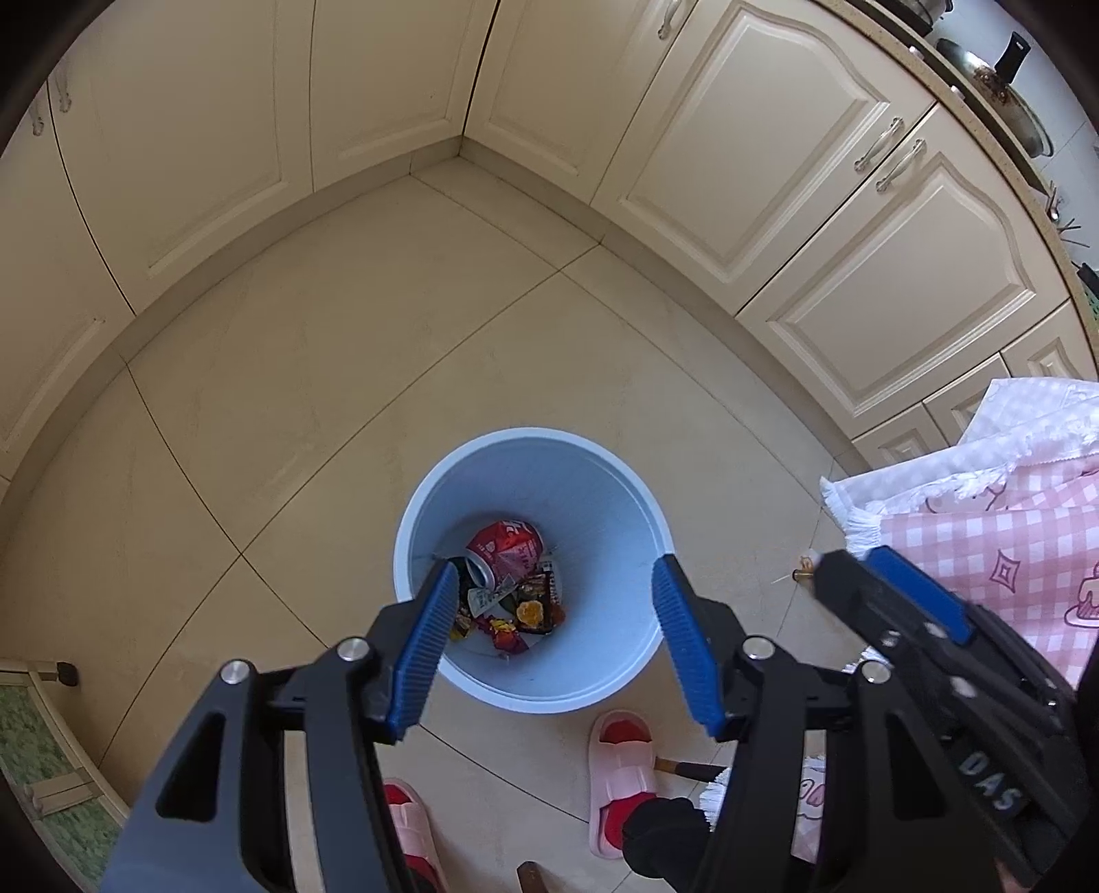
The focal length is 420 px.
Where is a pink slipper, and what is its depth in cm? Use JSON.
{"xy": [619, 770], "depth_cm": 46.0}
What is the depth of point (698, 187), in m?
0.653
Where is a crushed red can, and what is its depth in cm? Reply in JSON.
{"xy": [505, 550], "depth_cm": 52.8}
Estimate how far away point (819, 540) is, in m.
0.787
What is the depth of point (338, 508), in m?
0.537
